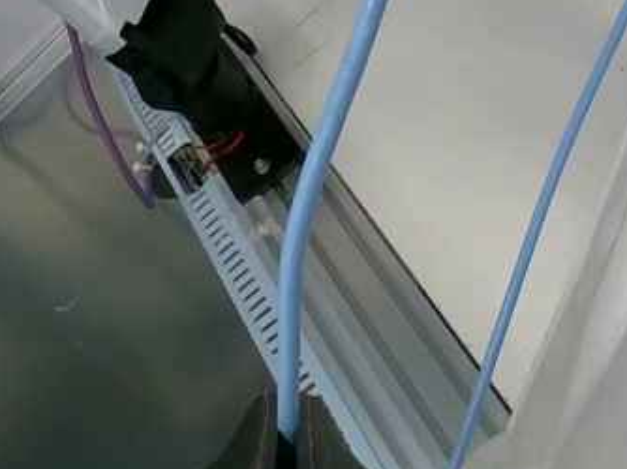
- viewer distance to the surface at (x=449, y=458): 46.5 centimetres
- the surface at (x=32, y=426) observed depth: 65.4 centimetres
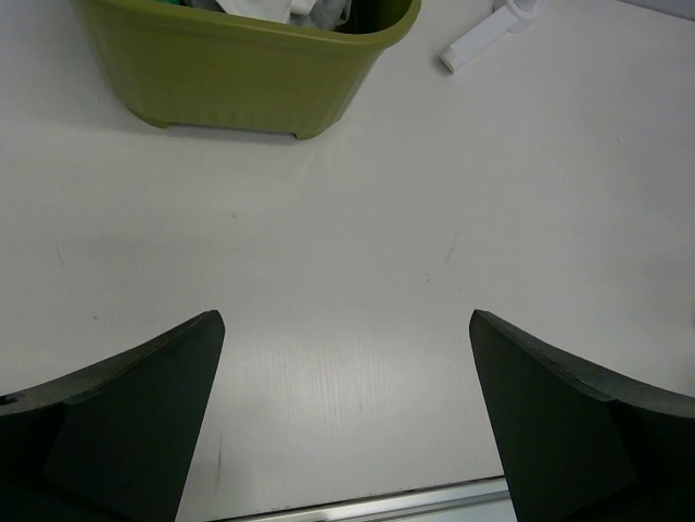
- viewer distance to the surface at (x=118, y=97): 41.4 centimetres
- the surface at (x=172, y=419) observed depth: 10.7 centimetres
